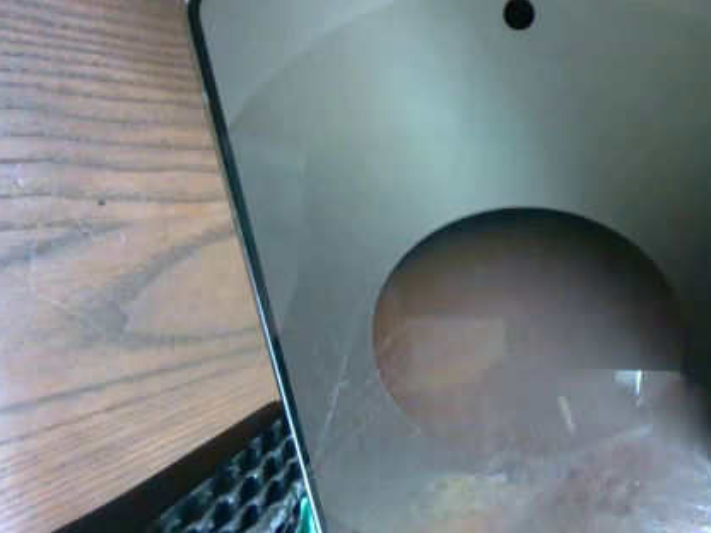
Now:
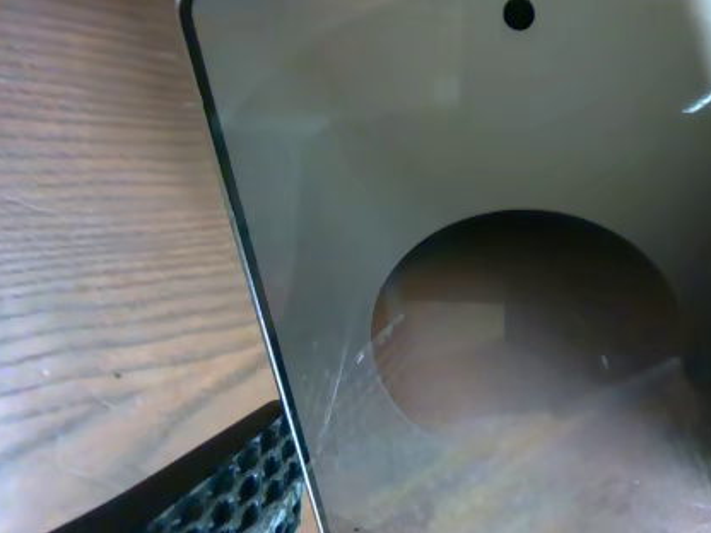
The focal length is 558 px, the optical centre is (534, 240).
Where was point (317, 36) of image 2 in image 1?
moved
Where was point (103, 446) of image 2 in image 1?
[81, 278]
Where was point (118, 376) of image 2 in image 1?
[102, 203]
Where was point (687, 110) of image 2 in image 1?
moved
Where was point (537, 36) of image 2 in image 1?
moved
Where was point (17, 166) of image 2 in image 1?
out of view
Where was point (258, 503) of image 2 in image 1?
on the gripper
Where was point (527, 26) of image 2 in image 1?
moved
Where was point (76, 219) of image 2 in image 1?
[60, 2]
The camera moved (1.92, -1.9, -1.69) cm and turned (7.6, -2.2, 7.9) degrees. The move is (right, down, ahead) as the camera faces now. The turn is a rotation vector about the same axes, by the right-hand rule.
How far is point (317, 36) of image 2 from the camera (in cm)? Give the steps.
Same point in image 1: it moved, so can't triangulate
Estimated depth ≈ 6.5 cm
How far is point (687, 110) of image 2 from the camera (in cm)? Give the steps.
Same point in image 1: it moved, so can't triangulate
Estimated depth ≈ 6.8 cm
